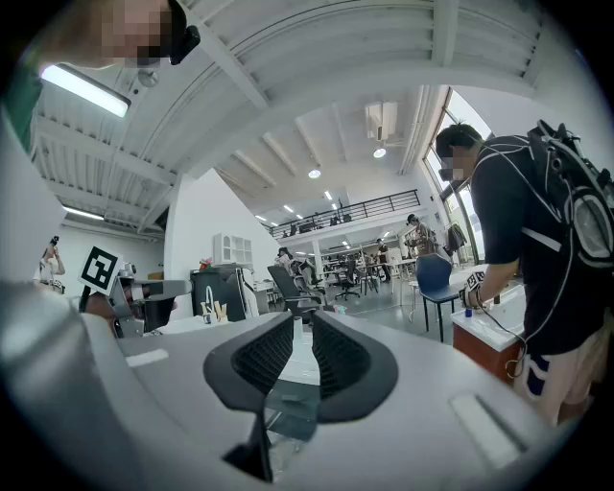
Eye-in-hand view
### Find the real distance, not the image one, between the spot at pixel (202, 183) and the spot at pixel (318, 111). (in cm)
418.3 centimeters

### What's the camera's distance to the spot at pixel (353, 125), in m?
4.310 meters

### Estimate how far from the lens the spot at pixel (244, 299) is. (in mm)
1602 millimeters

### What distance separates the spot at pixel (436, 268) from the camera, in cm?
123.1 centimeters

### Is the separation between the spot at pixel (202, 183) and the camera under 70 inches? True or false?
false

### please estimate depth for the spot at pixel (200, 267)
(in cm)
142.4 centimeters

